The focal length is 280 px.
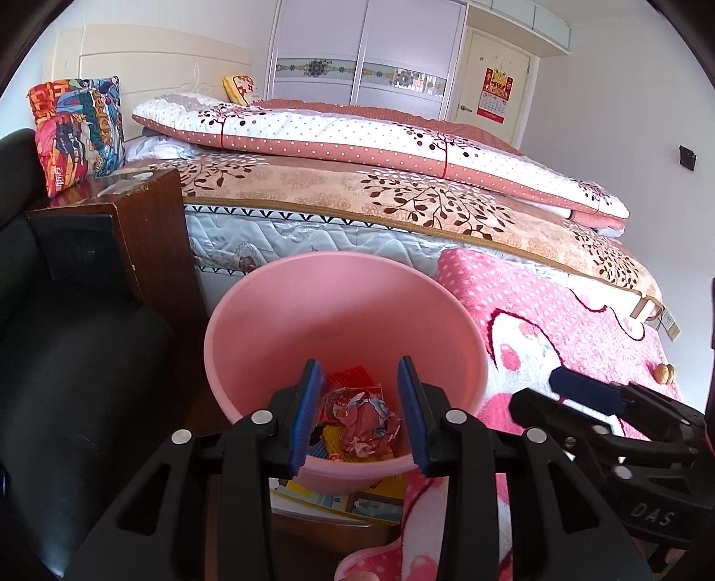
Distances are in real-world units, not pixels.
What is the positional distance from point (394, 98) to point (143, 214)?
2.558 meters

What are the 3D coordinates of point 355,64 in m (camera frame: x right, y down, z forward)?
(-0.034, -2.144, 1.896)

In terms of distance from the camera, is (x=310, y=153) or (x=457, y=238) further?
(x=310, y=153)

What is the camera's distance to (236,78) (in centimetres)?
118.5

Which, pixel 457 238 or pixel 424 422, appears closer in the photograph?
pixel 424 422

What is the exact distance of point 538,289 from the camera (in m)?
0.350

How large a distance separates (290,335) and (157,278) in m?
0.321

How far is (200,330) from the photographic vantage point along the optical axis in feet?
1.999

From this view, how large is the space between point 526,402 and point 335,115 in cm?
77.4

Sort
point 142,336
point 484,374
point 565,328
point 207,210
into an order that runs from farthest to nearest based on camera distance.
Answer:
point 207,210 > point 142,336 > point 565,328 > point 484,374

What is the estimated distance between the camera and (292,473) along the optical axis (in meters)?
0.065

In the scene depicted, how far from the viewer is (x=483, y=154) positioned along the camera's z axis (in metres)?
0.645

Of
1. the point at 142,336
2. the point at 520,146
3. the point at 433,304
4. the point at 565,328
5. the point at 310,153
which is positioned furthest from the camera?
the point at 520,146

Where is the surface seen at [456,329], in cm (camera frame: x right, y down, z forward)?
(9.0, 3.2, 24.2)

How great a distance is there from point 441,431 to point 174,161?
2.895 feet

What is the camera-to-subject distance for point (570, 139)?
177.5 cm

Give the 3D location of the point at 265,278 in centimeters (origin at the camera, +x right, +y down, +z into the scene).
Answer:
(-8.9, -1.6, 25.2)

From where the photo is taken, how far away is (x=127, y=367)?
1.014ft

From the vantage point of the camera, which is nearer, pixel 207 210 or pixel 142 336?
pixel 142 336

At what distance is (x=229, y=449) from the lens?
6.2 cm

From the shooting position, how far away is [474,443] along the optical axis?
65 millimetres

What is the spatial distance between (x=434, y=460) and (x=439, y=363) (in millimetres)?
198

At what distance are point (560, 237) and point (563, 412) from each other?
69.0 centimetres
